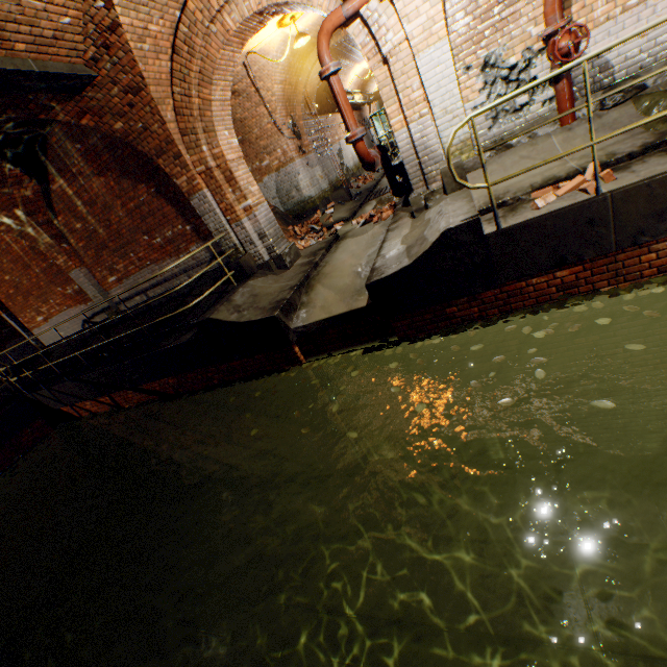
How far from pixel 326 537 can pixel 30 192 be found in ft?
34.8

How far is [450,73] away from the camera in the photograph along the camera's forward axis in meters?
4.96

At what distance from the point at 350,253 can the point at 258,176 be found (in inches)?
268

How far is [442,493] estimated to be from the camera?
257 inches

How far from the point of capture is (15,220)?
8.22 meters

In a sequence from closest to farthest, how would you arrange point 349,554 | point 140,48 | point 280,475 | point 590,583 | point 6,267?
point 590,583 < point 140,48 < point 349,554 < point 280,475 < point 6,267

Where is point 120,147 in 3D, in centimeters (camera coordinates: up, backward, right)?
(397, -712, -455)

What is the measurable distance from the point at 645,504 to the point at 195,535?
976cm

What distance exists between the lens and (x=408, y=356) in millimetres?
5496

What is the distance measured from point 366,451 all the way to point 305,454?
4.69 ft

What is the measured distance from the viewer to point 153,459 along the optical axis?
32.5 ft

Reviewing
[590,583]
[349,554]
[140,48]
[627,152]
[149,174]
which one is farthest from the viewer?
[149,174]

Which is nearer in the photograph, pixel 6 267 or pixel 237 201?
pixel 237 201

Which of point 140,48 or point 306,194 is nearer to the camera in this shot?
point 140,48

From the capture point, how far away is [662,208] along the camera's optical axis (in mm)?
3521

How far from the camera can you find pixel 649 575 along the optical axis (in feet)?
15.3

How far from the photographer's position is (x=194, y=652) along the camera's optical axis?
6914 millimetres

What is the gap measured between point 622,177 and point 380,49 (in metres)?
3.84

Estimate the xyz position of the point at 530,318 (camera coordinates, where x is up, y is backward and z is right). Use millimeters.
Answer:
(209, -4609, 2730)

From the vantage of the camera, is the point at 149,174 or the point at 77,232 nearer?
the point at 149,174

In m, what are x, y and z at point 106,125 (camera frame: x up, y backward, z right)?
(3.87, -6.21, -4.22)

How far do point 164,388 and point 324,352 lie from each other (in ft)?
13.7

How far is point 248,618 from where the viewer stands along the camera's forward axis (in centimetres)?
685
